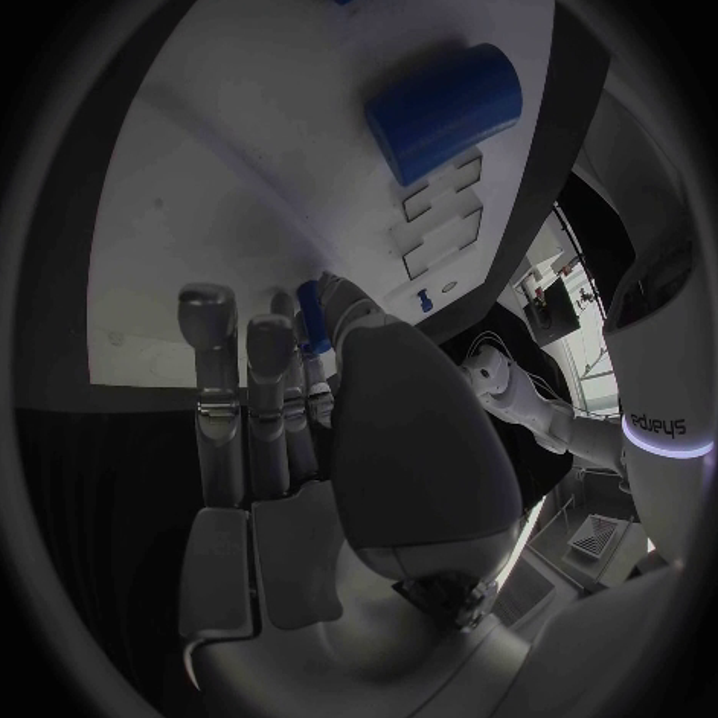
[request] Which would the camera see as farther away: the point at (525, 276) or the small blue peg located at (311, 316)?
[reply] The point at (525, 276)
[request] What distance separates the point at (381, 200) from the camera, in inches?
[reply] Roughly 4.4 inches
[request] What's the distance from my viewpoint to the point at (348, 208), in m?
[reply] Roughly 0.107 meters
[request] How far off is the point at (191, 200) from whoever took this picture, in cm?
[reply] Roughly 5.2 centimeters
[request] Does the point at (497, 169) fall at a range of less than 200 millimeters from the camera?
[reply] Yes
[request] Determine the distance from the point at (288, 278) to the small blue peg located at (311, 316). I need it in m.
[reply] Roughly 0.024 meters
